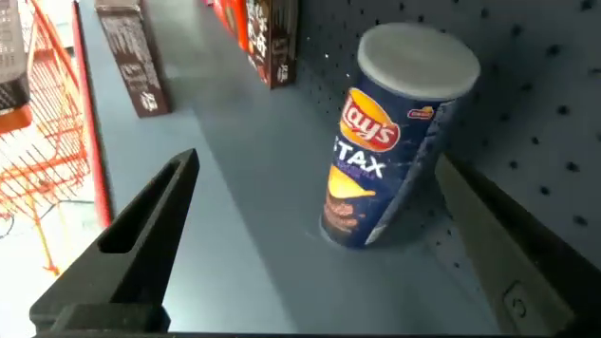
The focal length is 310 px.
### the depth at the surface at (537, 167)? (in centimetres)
Maybe 22.2 centimetres.

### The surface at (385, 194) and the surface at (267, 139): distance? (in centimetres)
It comes to 23.2 centimetres.

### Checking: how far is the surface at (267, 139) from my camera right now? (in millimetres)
Somewhere near 453 millimetres.

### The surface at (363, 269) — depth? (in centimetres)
33.6 centimetres, roughly.

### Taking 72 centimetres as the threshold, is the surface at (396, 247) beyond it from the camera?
no

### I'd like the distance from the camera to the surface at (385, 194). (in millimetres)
About 266 millimetres.

